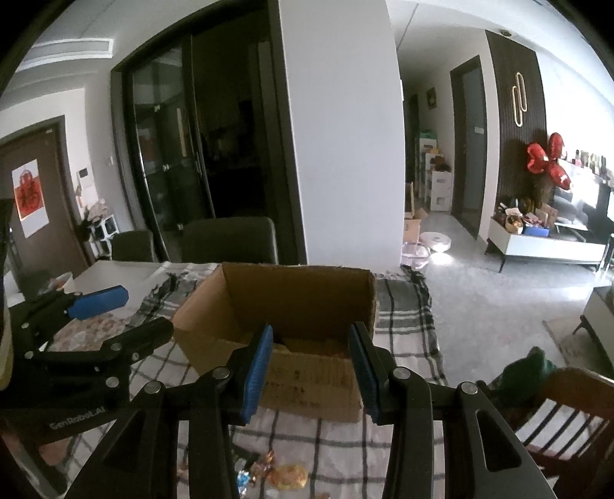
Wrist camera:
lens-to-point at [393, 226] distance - 1.30 metres
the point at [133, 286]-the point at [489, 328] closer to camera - the point at [133, 286]
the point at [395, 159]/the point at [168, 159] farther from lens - the point at [168, 159]
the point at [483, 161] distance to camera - 1.89 metres
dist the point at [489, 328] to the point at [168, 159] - 2.54 metres
